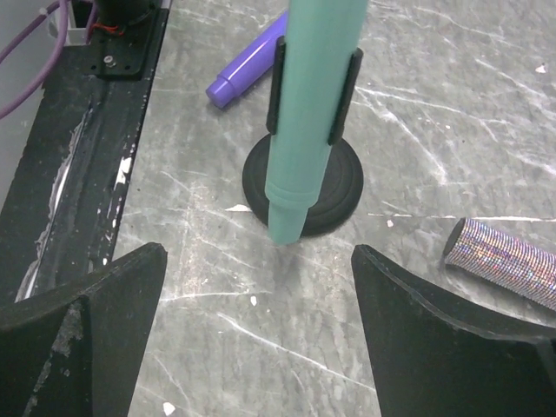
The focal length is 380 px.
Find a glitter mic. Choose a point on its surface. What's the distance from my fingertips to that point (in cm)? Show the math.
Where the fingertips would meet: at (255, 254), depth ≈ 14.9 cm
Glitter mic: at (486, 252), depth ≈ 29.7 cm
Forward = object depth − fingertip depth = 29.7 − 14.9 = 14.8 cm
Right of the fingertips ≈ 17.8 cm
Down from the fingertips ≈ 1.8 cm
Straight-line distance = √(forward² + right² + down²) = √(14.8² + 17.8² + 1.8²) = 23.2 cm
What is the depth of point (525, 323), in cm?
7.4
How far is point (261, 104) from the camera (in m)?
0.41
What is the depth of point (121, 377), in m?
0.11
